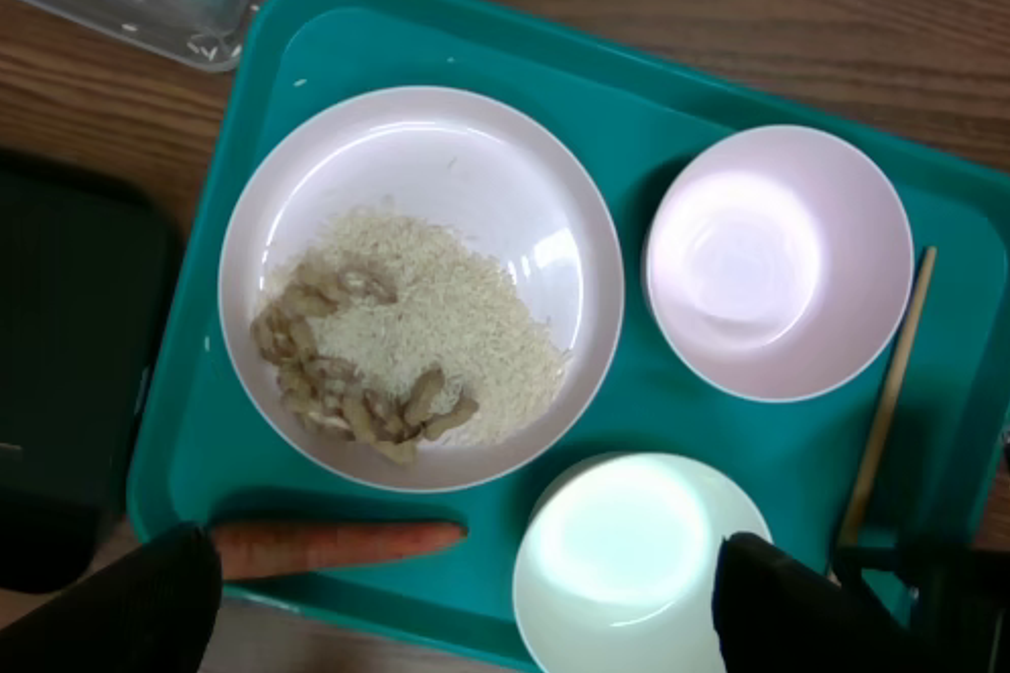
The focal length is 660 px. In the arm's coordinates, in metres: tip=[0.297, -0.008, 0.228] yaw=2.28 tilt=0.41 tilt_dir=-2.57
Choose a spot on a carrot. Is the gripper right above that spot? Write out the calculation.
Carrot: pixel (267, 547)
Spot straight below the gripper: (438, 375)
Error right in the picture ~ -0.078 m
Error up in the picture ~ -0.078 m
Picture right, in the arm's axes = (cos(yaw), sin(yaw)) = (cos(2.28), sin(2.28)) = (-0.651, 0.759)
Picture up, in the arm's axes = (-sin(yaw), cos(yaw)) = (-0.759, -0.651)
Move = error right * picture right + error up * picture up = -0.078 * (-0.651, 0.759) + (-0.078) * (-0.759, -0.651) = (0.110, -0.008) m
Goal = tip + move = (0.297, -0.008) + (0.110, -0.008) = (0.407, -0.016) m
Length of the move = sqrt(0.110**2 + (-0.008)**2) = 0.110 m
Lined up (within 0.02 m)? 0.110 >= 0.02, so no
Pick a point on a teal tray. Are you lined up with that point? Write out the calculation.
Teal tray: pixel (360, 29)
Spot straight below the gripper: (438, 375)
Error right in the picture ~ -0.039 m
Error up in the picture ~ 0.164 m
Picture right, in the arm's axes = (cos(yaw), sin(yaw)) = (cos(2.28), sin(2.28)) = (-0.651, 0.759)
Picture up, in the arm's axes = (-sin(yaw), cos(yaw)) = (-0.759, -0.651)
Move = error right * picture right + error up * picture up = -0.039 * (-0.651, 0.759) + 0.164 * (-0.759, -0.651) = (-0.099, -0.136) m
Goal = tip + move = (0.297, -0.008) + (-0.099, -0.136) = (0.198, -0.144) m
Length of the move = sqrt((-0.099)**2 + (-0.136)**2) = 0.168 m
Lined up (within 0.02 m)? 0.168 >= 0.02, so no
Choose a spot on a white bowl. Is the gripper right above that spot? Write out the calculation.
White bowl: pixel (433, 151)
Spot straight below the gripper: (438, 375)
Error right in the picture ~ -0.003 m
Error up in the picture ~ 0.105 m
Picture right, in the arm's axes = (cos(yaw), sin(yaw)) = (cos(2.28), sin(2.28)) = (-0.651, 0.759)
Picture up, in the arm's axes = (-sin(yaw), cos(yaw)) = (-0.759, -0.651)
Move = error right * picture right + error up * picture up = -0.003 * (-0.651, 0.759) + 0.105 * (-0.759, -0.651) = (-0.078, -0.071) m
Goal = tip + move = (0.297, -0.008) + (-0.078, -0.071) = (0.219, -0.079) m
Length of the move = sqrt((-0.078)**2 + (-0.071)**2) = 0.105 m
Lined up (within 0.02 m)? 0.105 >= 0.02, so no
